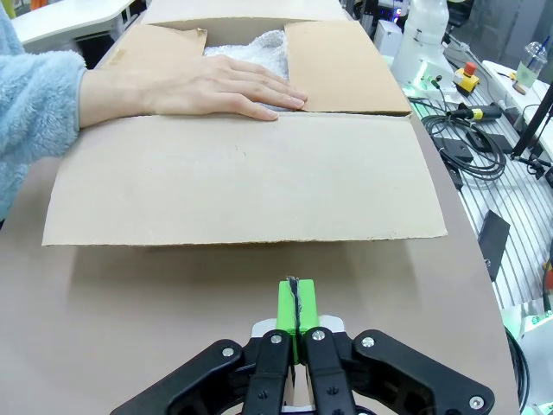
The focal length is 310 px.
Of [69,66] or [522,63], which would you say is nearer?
[69,66]

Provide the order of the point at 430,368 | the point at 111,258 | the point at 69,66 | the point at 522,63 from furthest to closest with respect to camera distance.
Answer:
the point at 522,63 → the point at 111,258 → the point at 69,66 → the point at 430,368

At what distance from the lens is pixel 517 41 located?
2209 mm

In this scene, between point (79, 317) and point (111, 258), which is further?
point (111, 258)

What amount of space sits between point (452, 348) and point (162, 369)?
10.55 inches

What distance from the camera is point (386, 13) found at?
2123 mm

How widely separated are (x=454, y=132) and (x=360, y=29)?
427 mm

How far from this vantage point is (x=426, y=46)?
0.676 metres

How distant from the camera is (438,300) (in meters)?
0.279

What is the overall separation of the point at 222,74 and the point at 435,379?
283 millimetres

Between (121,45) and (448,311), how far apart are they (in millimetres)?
518

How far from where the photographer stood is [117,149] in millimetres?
254

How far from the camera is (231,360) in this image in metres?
0.094

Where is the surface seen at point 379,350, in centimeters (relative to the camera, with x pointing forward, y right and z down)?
(9.3, 3.5, 4.6)

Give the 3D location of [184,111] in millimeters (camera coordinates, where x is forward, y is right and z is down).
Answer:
(267, -82, -91)

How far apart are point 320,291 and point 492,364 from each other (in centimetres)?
20.4

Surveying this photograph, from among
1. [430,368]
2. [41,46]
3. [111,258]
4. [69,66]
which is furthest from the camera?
[41,46]

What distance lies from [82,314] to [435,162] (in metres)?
0.463

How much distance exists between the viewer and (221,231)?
0.228 m

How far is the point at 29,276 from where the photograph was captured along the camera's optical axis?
262 mm

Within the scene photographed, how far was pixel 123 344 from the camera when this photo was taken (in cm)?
23.8

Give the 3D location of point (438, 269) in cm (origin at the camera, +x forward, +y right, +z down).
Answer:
(30.1, 17.6, 6.2)

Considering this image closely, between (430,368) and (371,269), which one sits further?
(371,269)
